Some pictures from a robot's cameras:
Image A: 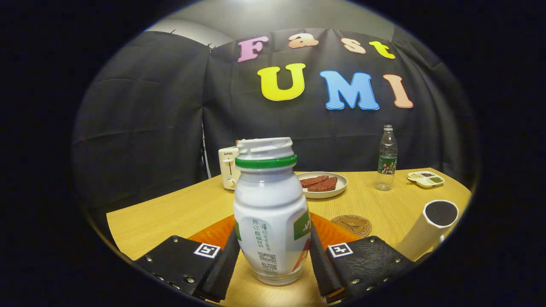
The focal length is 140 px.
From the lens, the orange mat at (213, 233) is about 0.086 m away.
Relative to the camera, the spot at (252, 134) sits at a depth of 0.789 m.
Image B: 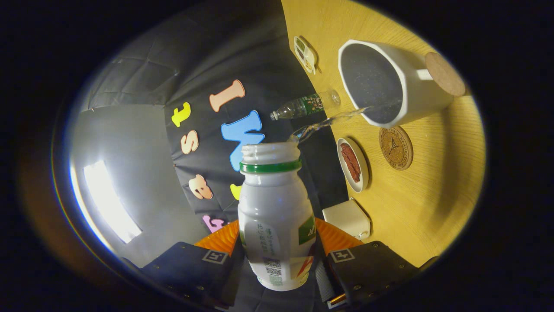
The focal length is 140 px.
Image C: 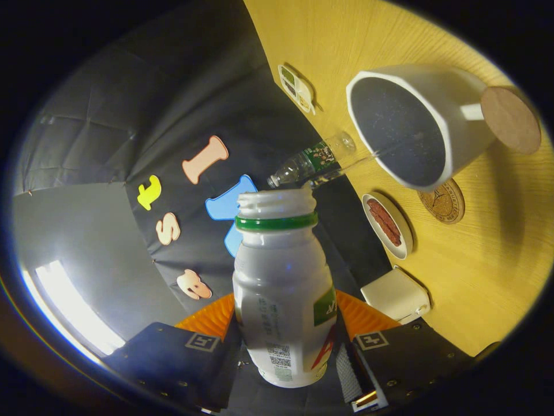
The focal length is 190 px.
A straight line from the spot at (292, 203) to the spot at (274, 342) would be 0.084 m long.
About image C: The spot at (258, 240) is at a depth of 0.081 m.
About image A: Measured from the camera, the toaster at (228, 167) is 0.421 m away.
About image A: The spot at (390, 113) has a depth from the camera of 0.542 m.
